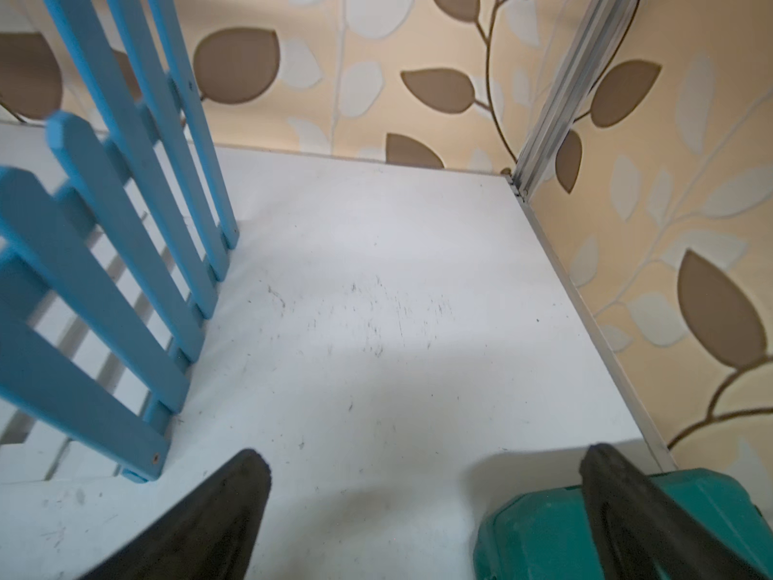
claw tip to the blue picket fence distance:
15.2 cm.
